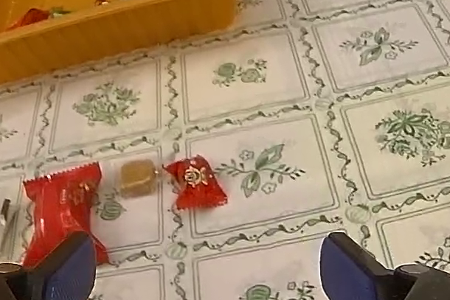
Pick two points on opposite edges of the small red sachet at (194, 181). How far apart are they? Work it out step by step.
True size: about 2.9 cm
Opposite edges: (189, 159), (202, 208)
Apparent size = sqrt((202 - 189)^2 + (208 - 159)^2) = 51 px
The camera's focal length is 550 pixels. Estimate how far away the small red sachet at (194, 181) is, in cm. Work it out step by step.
Distance from the camera = focal length * true size / apparent size = 550 * 2.9 / 51 = 31.3 cm
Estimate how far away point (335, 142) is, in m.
0.326
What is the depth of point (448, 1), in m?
0.387
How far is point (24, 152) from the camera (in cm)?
38.3
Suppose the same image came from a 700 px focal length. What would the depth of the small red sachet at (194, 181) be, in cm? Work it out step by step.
Distance from the camera = focal length * true size / apparent size = 700 * 2.9 / 51 = 39.8 cm
